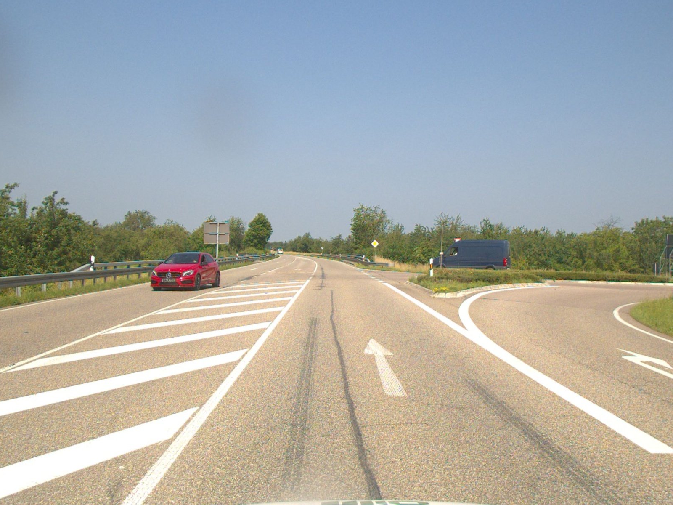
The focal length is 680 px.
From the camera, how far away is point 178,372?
8740mm

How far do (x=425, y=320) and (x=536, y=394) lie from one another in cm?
846

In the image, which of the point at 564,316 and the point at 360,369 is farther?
the point at 564,316

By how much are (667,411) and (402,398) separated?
2.75 metres

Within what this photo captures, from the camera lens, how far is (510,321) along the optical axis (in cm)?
1659

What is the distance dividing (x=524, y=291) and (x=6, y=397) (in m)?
24.3

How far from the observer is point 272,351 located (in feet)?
34.9

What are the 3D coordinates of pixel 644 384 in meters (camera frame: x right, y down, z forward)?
(3.96, 1.61, 8.73)

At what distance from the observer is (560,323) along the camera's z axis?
55.1 feet

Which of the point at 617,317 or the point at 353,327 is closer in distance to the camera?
the point at 353,327

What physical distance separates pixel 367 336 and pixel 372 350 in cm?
193

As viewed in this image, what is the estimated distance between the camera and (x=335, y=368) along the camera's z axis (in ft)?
30.4

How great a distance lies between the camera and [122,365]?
930 cm

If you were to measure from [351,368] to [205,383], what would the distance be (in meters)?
2.19

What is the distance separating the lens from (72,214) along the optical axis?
36.1 metres

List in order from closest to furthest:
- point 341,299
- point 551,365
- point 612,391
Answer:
point 612,391 → point 551,365 → point 341,299

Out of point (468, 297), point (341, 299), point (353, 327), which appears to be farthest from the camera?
point (468, 297)

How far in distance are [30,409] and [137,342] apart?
16.0 feet

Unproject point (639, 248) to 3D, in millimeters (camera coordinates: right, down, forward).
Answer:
(26972, -303, 60321)

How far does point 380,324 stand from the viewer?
588 inches

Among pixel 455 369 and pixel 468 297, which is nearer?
pixel 455 369

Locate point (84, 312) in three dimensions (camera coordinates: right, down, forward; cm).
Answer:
(-638, 144, 1725)

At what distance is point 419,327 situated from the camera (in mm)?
14638
